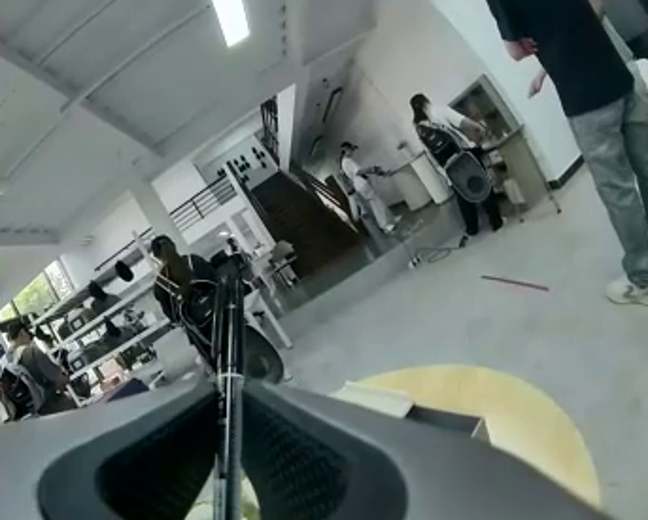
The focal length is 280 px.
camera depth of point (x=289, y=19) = 2.3m
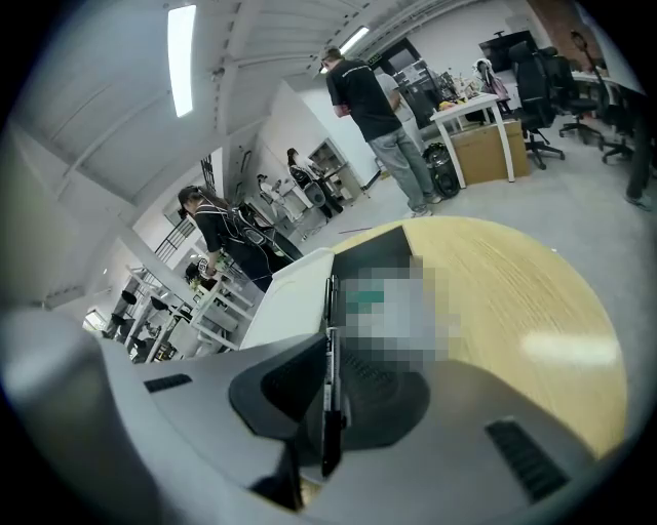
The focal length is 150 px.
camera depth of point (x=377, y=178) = 3.2m
